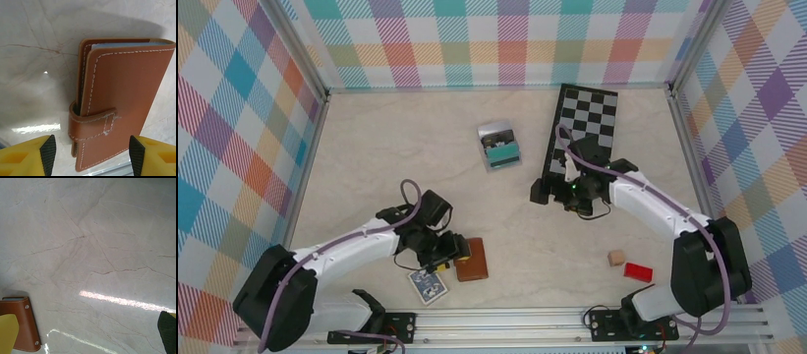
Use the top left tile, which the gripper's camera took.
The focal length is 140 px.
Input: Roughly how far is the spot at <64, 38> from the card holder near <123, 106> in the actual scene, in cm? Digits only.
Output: 6
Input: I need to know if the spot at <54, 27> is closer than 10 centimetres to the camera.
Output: yep
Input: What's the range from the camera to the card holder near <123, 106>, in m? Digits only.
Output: 0.10
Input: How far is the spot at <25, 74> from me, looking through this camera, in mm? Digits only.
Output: 85
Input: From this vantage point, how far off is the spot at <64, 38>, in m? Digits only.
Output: 0.08
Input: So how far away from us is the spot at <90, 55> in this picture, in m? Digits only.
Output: 0.07
